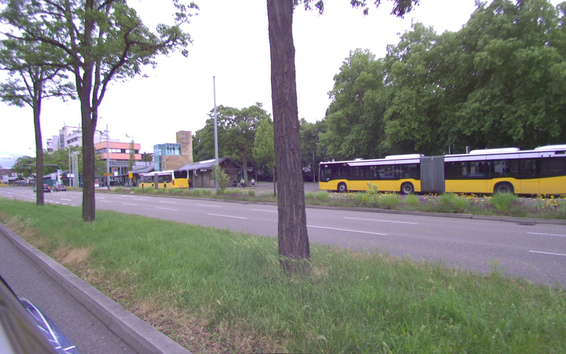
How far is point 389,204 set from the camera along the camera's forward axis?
14.6m

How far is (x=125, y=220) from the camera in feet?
35.1

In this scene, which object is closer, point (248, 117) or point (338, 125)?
point (338, 125)

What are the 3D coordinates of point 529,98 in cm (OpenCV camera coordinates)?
(1752, -524, 2050)

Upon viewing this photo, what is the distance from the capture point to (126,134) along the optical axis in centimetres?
4208

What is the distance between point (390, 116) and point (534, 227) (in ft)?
56.7

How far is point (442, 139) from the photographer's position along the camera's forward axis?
25.0 metres

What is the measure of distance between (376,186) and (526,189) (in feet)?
31.9

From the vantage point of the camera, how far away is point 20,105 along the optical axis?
54.5ft

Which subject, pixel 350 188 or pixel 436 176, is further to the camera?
pixel 350 188

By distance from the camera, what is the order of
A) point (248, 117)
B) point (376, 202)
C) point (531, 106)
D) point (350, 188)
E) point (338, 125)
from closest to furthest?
point (376, 202), point (531, 106), point (350, 188), point (338, 125), point (248, 117)

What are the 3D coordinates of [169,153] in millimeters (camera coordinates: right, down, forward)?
(-22608, -4618, 61126)

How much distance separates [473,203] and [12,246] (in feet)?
51.3

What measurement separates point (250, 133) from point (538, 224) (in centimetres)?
3670

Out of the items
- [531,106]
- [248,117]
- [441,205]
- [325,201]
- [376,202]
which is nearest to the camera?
[441,205]

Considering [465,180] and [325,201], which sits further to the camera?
[465,180]

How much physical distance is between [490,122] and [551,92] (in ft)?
11.9

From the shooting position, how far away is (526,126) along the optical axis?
2064cm

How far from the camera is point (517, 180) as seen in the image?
709 inches

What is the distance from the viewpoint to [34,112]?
51.7 ft

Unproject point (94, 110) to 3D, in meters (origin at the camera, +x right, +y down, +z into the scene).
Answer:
(-6.27, -2.18, 10.01)

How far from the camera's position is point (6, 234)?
8332 millimetres

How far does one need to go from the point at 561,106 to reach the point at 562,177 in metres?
4.56
